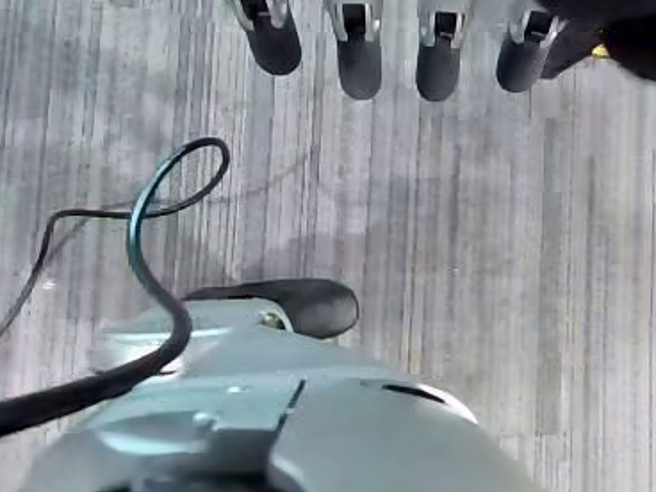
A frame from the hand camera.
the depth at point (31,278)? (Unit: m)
It's roughly 0.592 m from the lens.

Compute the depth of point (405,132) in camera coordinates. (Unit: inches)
It's about 24.6 in away.

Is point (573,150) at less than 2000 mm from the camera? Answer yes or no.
Yes.

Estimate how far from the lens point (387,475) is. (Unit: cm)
11.2 cm or so.

